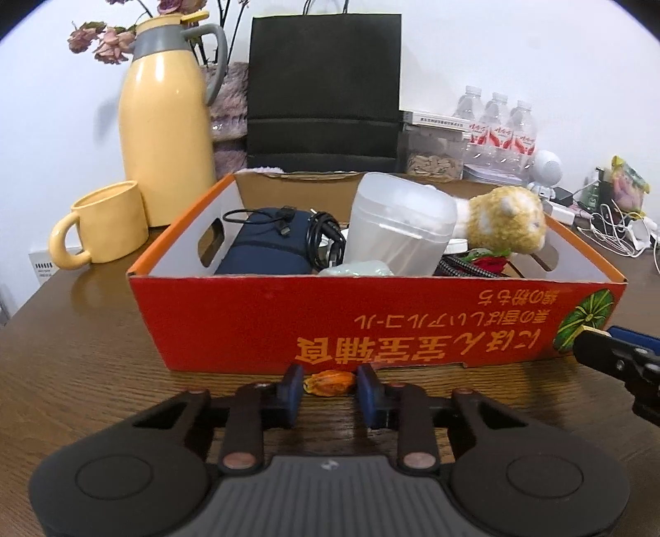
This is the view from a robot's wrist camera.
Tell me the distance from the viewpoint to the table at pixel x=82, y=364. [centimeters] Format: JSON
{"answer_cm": 16.9}
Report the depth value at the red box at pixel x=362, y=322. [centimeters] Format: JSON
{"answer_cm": 14.8}
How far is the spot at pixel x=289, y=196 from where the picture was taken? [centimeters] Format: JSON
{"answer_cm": 33.0}
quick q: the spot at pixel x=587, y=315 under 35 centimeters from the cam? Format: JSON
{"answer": true}
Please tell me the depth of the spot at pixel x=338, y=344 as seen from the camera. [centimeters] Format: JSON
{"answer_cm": 15.8}
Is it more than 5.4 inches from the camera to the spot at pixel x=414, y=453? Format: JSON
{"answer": false}
